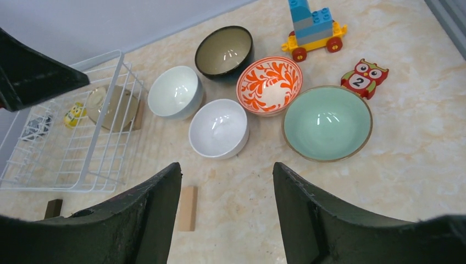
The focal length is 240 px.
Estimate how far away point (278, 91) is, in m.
0.438
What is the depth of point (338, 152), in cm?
34.4
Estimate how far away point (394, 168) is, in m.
0.333
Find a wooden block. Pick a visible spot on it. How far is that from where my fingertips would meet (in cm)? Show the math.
Where the fingertips would meet: pixel (226, 166), depth ≈ 14.9 cm
Wooden block: pixel (188, 200), depth ≈ 41.6 cm
Forward = object depth − fingertip depth = 41.6 − 14.9 = 26.7 cm
Right of the fingertips ≈ -7.4 cm
Down from the fingertips ≈ 9.6 cm
Straight-line distance = √(forward² + right² + down²) = √(26.7² + (-7.4)² + 9.6²) = 29.3 cm
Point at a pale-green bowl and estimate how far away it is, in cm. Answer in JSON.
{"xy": [327, 120], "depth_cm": 37.2}
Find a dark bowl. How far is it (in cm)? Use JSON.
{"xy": [223, 57], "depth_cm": 50.7}
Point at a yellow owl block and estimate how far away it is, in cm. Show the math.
Location: (76, 112)
Opposite edges: (65, 125), (83, 105)
Span in the image = √((83 − 65)² + (125 − 105)²) = 27 px
Physical span ≈ 7.1 cm
Distance = focal length × physical span ÷ span in the image = 240 × 7.1 ÷ 27 = 63.1 cm
